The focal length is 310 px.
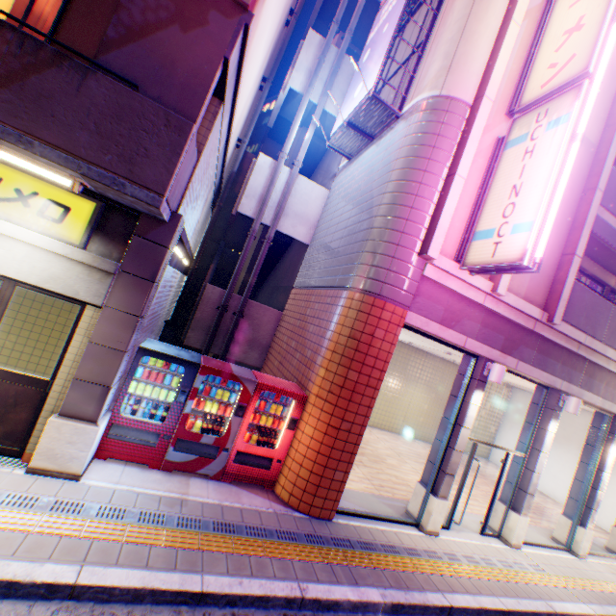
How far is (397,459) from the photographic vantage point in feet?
37.8

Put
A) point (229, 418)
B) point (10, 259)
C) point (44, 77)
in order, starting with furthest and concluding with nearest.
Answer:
point (229, 418), point (10, 259), point (44, 77)

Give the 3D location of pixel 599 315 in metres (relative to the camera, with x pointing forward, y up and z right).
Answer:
(8.12, -0.19, 7.68)

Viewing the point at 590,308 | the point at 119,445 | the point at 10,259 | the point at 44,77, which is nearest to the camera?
the point at 44,77

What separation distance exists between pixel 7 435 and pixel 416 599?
677 cm

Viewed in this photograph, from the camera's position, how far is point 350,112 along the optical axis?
27.3 feet

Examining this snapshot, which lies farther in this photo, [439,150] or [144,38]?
[439,150]

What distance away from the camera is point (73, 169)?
12.2 feet

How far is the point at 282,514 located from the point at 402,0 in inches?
470

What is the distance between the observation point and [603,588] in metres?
7.57

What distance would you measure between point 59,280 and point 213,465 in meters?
4.13

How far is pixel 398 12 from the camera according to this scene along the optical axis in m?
7.52

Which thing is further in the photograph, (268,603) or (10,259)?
(10,259)

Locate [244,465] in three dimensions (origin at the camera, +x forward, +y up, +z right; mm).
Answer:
(6145, -3139, -1258)

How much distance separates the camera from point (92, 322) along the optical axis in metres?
4.76

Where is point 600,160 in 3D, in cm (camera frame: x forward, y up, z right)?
(770, 370, 731)

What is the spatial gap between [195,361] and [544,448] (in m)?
9.07

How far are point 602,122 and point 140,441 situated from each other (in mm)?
13003

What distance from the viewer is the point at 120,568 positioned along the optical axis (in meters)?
3.62

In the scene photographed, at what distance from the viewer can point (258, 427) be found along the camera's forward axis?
21.8 feet

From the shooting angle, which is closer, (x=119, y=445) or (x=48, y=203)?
(x=48, y=203)

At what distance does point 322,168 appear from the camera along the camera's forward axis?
13.4m

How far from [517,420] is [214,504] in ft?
58.6
